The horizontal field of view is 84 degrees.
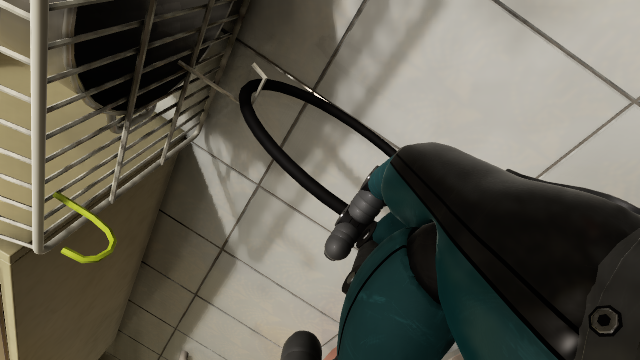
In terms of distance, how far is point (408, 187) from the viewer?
110 mm

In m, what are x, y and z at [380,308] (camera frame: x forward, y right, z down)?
(0.088, 0.015, 0.032)

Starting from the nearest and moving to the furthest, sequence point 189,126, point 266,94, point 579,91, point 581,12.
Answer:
1. point 581,12
2. point 579,91
3. point 266,94
4. point 189,126

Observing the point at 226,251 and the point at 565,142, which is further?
the point at 226,251

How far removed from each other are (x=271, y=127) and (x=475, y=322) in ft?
1.60

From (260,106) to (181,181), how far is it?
23.6 cm

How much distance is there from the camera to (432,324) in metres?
0.08

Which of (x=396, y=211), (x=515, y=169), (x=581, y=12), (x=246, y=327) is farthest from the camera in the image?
(x=246, y=327)

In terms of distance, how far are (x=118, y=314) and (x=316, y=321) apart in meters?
0.56

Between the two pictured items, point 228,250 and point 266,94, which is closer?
point 266,94

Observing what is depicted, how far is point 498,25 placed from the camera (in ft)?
1.24

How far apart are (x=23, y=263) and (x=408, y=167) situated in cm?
43.8

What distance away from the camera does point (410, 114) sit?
0.46 meters

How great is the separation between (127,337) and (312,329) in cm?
65.1

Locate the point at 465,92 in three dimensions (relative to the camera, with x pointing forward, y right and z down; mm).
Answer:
(425, 172, -104)

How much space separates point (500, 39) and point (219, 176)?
45.5 centimetres

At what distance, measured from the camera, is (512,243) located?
0.211 ft

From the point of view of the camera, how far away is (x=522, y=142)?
0.44 m

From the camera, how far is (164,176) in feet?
2.02

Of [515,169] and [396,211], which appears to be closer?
[396,211]

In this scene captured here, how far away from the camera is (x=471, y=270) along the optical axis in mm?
67

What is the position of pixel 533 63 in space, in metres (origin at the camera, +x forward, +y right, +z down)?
(0.389, 0.231, -0.126)

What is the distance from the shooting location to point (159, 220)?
726mm
